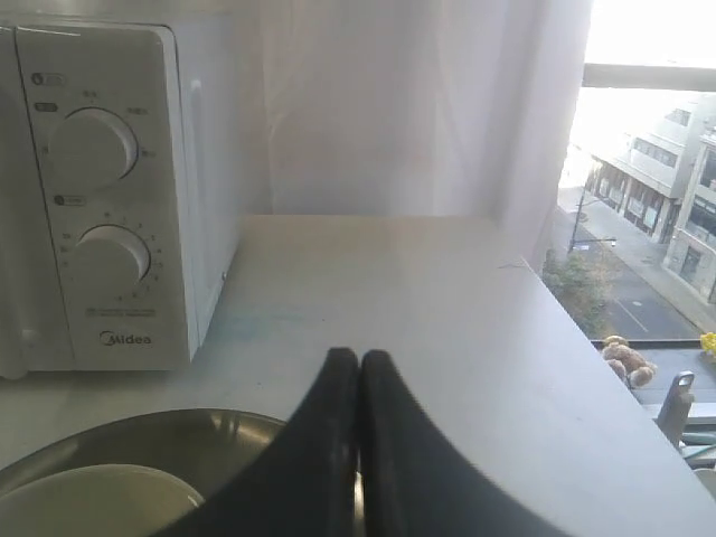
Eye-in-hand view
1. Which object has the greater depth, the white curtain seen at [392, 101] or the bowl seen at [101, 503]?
The white curtain
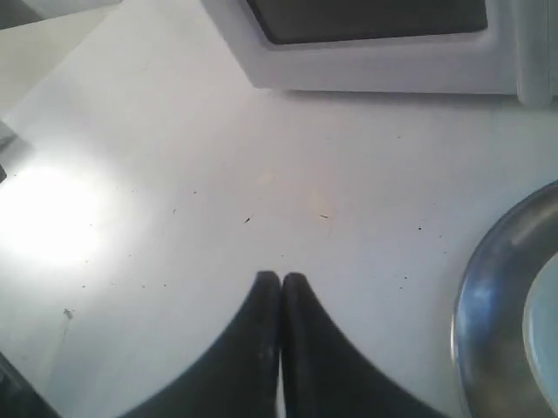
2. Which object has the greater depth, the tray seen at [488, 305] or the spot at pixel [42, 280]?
The spot at pixel [42, 280]
